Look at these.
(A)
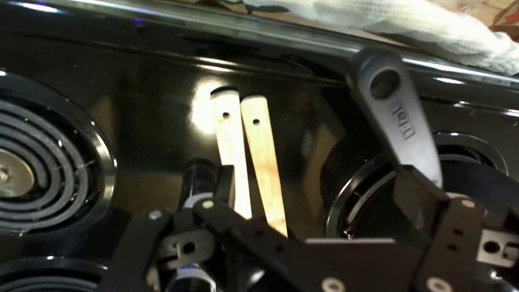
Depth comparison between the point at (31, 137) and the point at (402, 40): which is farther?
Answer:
the point at (402, 40)
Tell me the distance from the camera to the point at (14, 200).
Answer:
about 11.2 inches
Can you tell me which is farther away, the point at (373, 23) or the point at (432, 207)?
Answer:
the point at (373, 23)
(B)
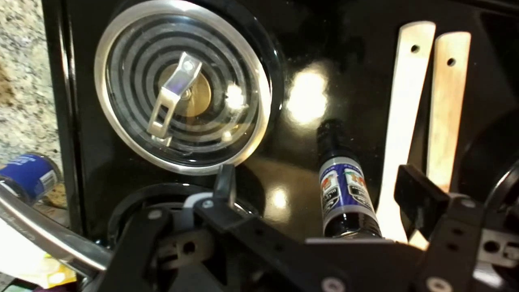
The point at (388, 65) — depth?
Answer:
about 10.5 inches
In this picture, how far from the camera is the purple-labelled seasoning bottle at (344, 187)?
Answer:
about 10.5 inches
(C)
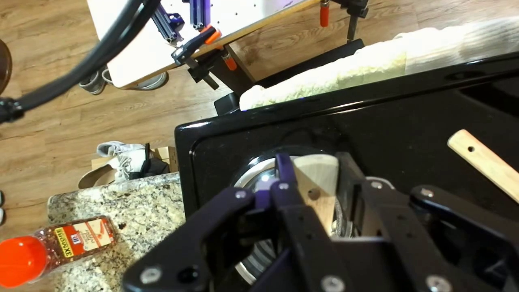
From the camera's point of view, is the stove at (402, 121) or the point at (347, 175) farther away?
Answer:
the stove at (402, 121)
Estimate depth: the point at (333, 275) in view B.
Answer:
about 2.8 inches
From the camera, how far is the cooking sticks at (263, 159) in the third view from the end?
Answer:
about 11.7 inches
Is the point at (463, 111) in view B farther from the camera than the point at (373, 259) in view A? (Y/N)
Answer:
Y
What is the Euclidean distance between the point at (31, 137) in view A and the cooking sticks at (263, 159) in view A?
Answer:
about 8.0 inches
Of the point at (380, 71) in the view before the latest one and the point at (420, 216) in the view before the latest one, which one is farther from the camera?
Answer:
the point at (380, 71) in the view before the latest one
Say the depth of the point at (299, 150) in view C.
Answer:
about 14.9 inches
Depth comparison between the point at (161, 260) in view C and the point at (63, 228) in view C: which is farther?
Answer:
the point at (63, 228) in view C
